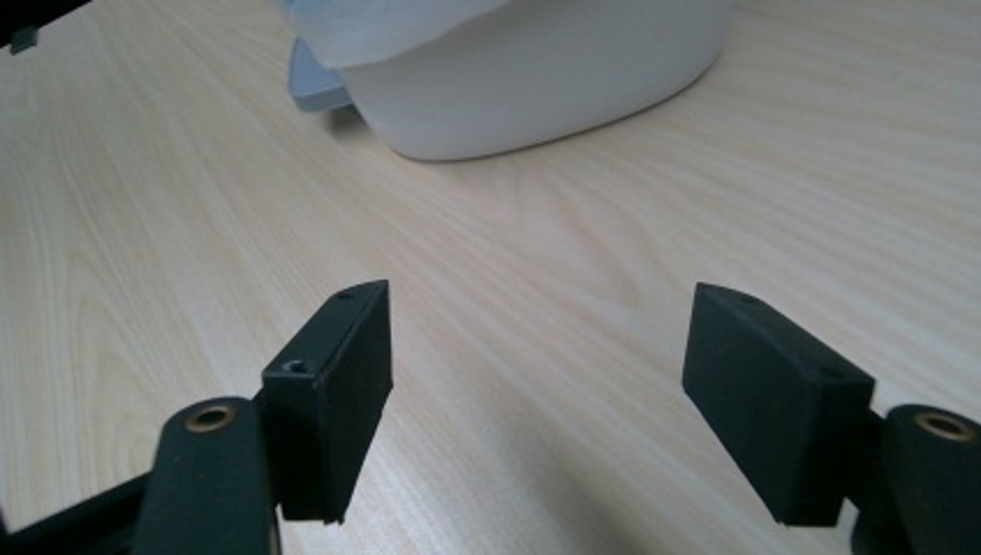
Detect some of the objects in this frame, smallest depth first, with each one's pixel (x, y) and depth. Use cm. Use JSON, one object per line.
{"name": "white plastic bin", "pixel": [524, 72], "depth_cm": 19.3}
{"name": "gray plastic object", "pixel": [313, 86], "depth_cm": 24.0}

